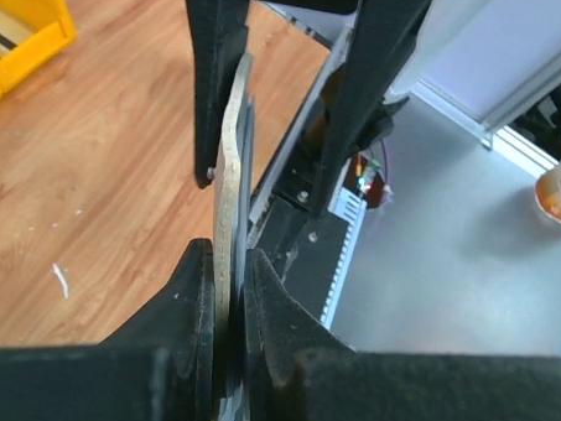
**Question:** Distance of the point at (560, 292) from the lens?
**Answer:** It's about 80 cm away.

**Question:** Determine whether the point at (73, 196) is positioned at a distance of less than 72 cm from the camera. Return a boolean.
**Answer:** True

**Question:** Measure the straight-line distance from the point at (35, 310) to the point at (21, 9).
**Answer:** Around 33 cm.

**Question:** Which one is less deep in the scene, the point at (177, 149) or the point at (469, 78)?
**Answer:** The point at (177, 149) is closest.

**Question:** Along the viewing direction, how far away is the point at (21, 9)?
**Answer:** 55 cm, roughly.

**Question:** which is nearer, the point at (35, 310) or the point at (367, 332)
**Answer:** The point at (35, 310) is closer.

